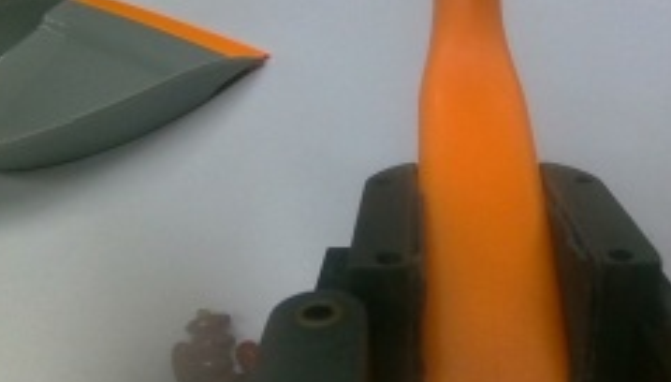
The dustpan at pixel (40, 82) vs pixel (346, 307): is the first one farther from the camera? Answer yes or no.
yes
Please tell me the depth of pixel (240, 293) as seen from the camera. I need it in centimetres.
22.3 centimetres
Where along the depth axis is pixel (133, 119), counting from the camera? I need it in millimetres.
293 millimetres
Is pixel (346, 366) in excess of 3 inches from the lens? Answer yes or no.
no
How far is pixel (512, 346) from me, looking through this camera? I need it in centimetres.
7.9 centimetres
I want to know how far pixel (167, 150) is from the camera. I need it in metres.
0.292 metres
